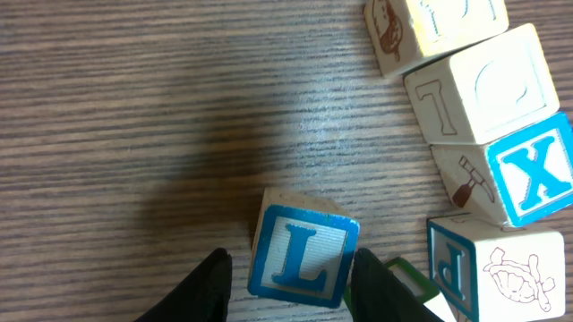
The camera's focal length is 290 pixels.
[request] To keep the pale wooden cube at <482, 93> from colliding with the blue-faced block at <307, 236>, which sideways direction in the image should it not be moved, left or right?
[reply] left
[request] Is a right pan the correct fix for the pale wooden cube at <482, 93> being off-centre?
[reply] yes
